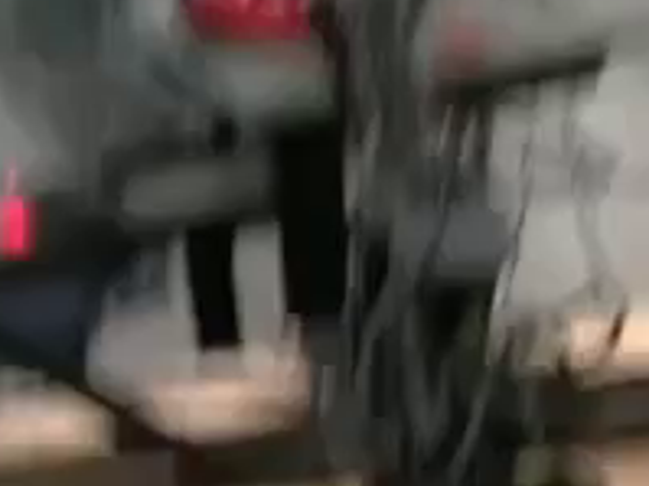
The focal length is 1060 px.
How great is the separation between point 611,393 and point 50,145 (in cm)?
68.1

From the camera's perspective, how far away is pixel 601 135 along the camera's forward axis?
377.0 cm

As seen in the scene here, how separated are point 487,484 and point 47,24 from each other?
1445 millimetres

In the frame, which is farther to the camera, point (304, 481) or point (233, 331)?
point (233, 331)

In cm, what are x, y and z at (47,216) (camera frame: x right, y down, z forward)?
(-26.8, -2.4, 101.8)

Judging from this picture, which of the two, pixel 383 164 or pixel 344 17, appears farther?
pixel 344 17

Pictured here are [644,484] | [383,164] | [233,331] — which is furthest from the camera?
[233,331]

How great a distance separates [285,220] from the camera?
110.4 cm

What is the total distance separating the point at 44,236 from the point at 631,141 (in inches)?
117.97

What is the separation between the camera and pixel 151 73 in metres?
1.323

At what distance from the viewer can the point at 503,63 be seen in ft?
3.661

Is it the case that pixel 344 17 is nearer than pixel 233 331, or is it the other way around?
pixel 344 17

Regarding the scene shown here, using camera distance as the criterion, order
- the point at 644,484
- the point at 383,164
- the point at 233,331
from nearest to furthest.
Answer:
1. the point at 383,164
2. the point at 644,484
3. the point at 233,331

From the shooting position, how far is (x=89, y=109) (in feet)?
4.070

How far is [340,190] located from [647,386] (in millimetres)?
418

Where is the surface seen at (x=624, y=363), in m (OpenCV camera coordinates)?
(0.229, 0.094, 0.824)

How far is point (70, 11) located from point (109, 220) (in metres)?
0.883

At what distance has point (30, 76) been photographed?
1.396 metres

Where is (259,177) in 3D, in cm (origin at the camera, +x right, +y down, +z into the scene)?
(-6.8, -6.3, 109.0)

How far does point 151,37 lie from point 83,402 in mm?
762

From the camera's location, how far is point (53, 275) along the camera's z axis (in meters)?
1.016

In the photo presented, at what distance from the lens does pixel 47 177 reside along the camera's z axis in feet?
3.520

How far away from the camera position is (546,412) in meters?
0.529
